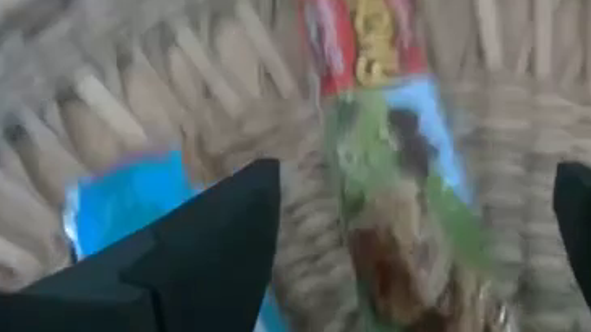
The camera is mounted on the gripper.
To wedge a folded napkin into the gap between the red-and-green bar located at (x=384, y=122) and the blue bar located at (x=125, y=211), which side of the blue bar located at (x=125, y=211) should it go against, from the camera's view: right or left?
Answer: right
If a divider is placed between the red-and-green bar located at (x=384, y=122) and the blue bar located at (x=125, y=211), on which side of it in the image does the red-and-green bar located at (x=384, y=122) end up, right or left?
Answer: right
